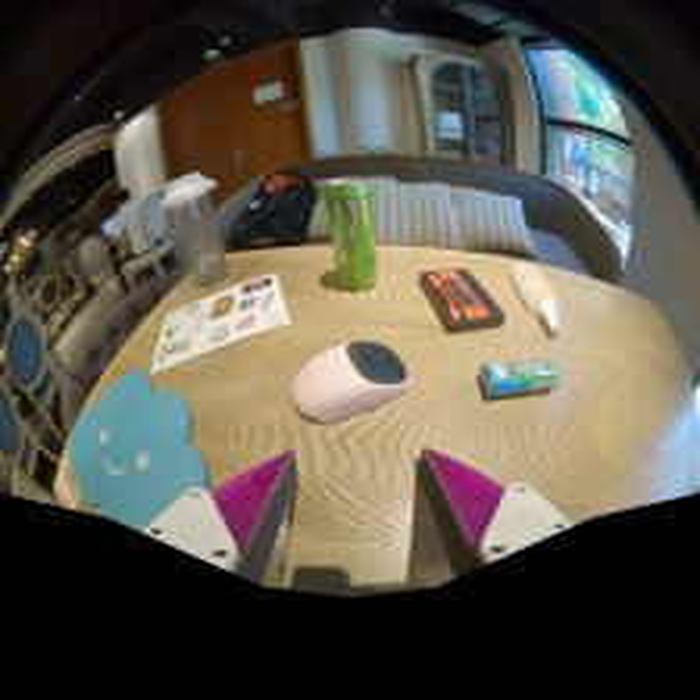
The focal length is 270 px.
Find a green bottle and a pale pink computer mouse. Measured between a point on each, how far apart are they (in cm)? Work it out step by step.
Green bottle: at (348, 201), depth ≈ 28.3 cm
Pale pink computer mouse: at (345, 379), depth ≈ 22.6 cm
Offset in the image plane ≈ 19.5 cm
Depth offset = 28.3 - 22.6 = 5.7 cm
Total distance = sqrt(offset in the image plane^2 + depth offset^2) = sqrt(19.5^2 + 5.7^2) = 20.3 cm
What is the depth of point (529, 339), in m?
0.28
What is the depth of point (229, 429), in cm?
23.5
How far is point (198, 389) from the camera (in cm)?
27.4
